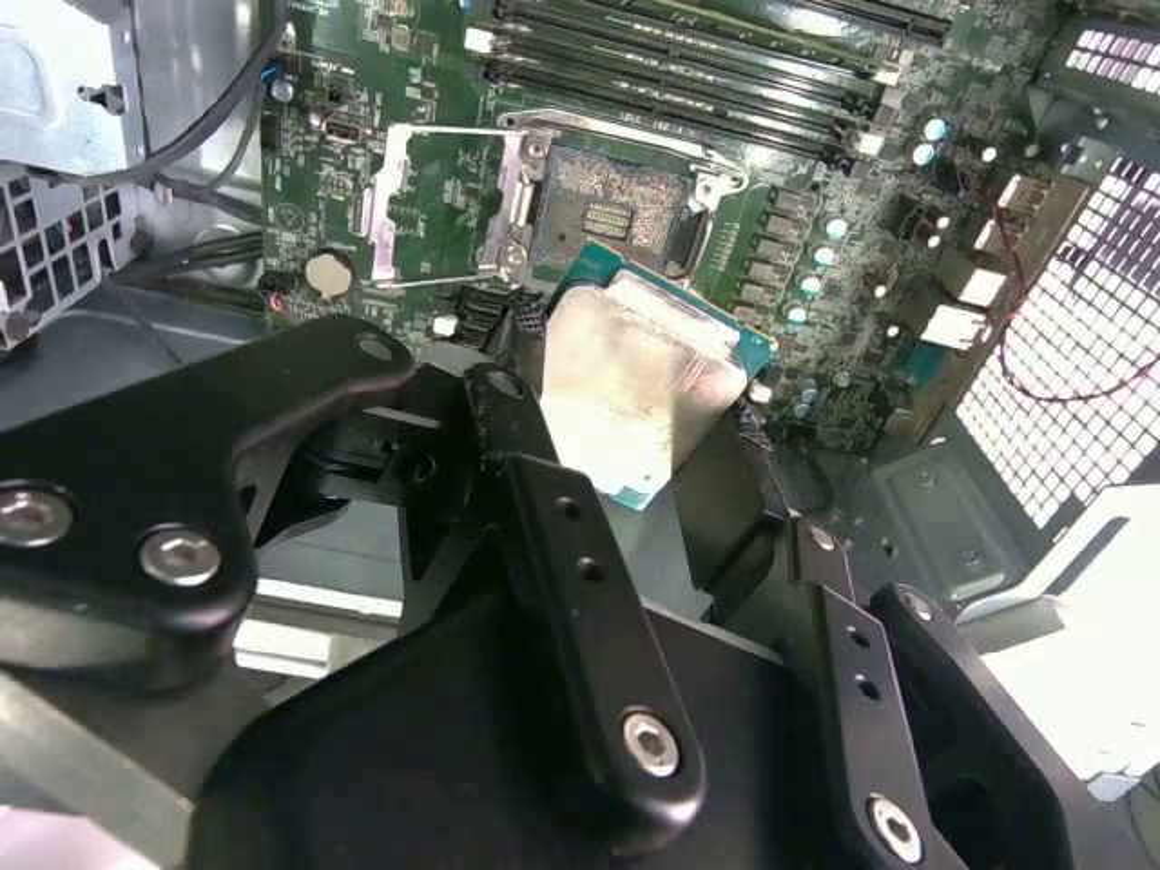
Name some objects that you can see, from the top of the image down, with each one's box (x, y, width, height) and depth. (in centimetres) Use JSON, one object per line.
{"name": "green computer motherboard", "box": [261, 0, 797, 453], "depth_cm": 28.7}
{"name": "black cable", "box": [62, 0, 226, 187], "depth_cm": 23.3}
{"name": "black cable", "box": [156, 83, 110, 142], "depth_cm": 31.1}

